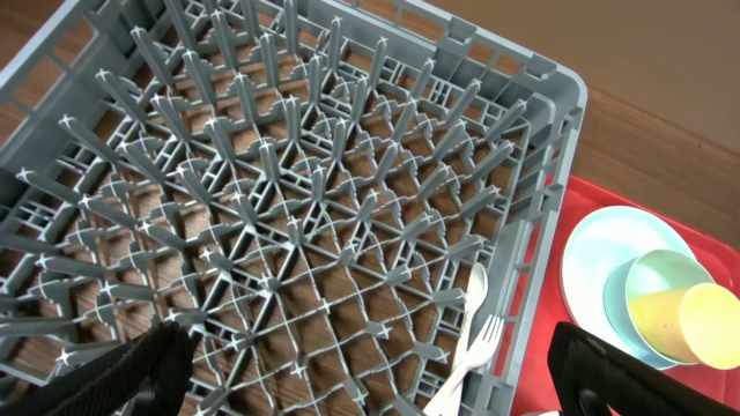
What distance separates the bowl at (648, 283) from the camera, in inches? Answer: The depth is 15.8 in.
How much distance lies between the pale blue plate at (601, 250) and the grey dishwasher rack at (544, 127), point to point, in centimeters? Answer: Estimated: 16.3 cm.
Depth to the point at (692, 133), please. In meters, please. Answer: It's roughly 0.530 m from the lens.
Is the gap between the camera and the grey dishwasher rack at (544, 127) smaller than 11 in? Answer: No.
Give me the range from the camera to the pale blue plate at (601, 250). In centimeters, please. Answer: The camera is 44.8 cm from the pale blue plate at (601, 250).
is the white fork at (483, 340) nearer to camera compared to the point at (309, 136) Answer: Yes.
